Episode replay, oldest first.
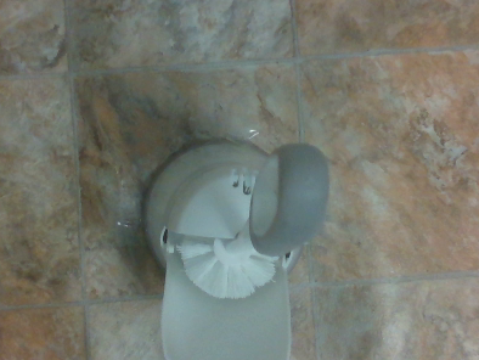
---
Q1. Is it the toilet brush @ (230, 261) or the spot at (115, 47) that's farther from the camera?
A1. the spot at (115, 47)

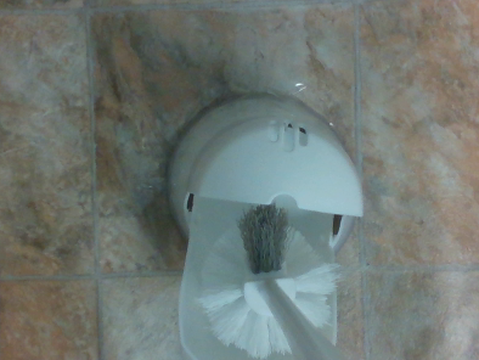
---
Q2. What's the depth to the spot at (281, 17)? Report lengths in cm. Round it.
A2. ~55 centimetres

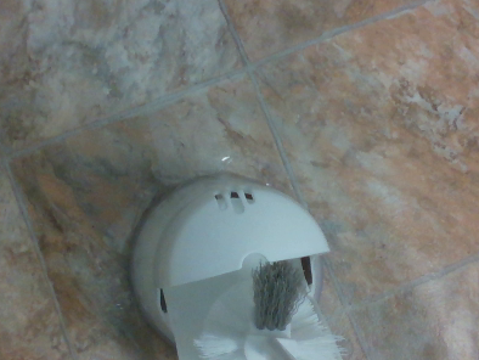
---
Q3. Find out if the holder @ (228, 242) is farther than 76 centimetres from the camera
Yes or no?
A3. no

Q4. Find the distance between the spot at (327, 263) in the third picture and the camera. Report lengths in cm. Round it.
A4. ~56 centimetres

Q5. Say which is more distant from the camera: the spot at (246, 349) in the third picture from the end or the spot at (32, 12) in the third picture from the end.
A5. the spot at (32, 12) in the third picture from the end

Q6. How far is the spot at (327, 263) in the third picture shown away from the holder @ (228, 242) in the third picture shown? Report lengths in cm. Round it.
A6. ~21 centimetres

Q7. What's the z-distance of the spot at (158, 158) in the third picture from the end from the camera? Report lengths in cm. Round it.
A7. ~65 centimetres

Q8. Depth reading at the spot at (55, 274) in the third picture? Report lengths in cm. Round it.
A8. ~54 centimetres

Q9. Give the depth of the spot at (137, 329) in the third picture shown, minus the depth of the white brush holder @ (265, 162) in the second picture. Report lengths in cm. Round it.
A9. 18 centimetres

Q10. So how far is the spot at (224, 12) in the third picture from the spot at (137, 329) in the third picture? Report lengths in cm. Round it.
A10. ~25 centimetres

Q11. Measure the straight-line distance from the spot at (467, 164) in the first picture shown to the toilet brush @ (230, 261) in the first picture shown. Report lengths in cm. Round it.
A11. ~25 centimetres

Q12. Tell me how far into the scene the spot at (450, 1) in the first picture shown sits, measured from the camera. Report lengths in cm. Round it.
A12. ~67 centimetres

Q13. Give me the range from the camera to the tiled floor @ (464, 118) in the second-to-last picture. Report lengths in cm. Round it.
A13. ~55 centimetres

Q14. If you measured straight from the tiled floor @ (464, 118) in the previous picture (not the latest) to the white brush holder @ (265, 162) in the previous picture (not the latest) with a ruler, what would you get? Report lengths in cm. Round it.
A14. ~24 centimetres

